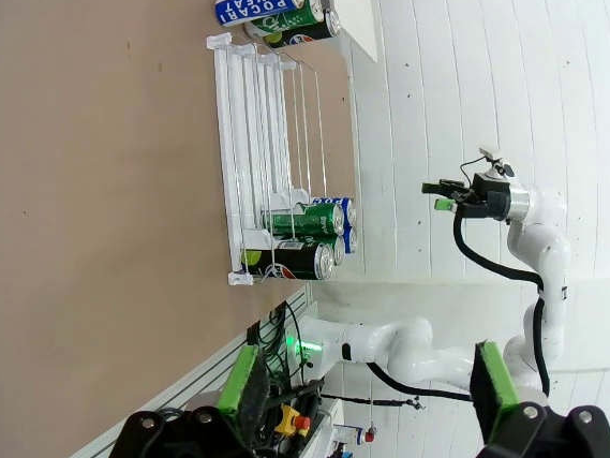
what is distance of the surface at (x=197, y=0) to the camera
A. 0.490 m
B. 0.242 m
A.
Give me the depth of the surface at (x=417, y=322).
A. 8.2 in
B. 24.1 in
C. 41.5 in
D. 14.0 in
C.
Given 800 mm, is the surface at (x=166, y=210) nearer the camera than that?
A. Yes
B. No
A.
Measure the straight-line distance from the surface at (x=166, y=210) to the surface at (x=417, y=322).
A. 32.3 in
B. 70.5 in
A.
